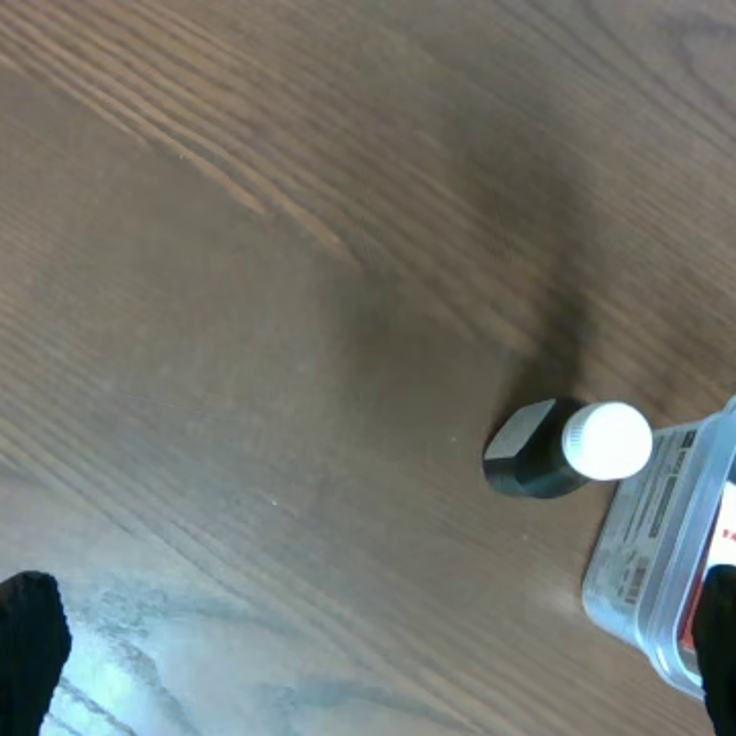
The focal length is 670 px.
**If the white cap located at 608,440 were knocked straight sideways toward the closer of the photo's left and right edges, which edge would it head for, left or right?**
right

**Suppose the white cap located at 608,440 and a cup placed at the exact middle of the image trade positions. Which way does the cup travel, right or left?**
right

